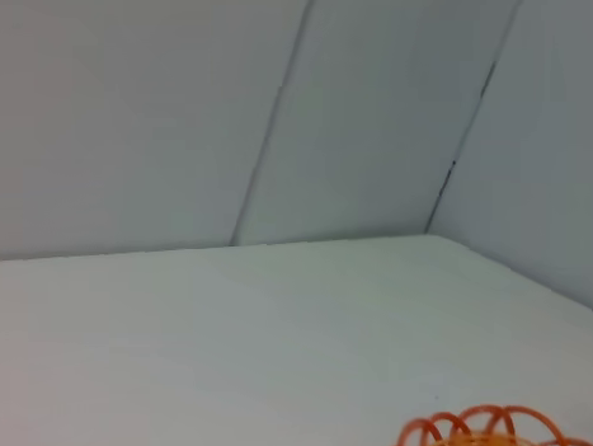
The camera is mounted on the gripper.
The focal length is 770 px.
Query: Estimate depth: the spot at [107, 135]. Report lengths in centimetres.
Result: 49 cm
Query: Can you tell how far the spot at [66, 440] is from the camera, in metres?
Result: 0.34 m
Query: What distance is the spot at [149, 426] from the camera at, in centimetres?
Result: 37 cm
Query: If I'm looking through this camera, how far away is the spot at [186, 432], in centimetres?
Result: 38 cm
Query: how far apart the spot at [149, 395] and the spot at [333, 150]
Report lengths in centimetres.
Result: 35 cm
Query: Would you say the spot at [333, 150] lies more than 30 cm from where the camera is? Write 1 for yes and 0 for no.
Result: 1
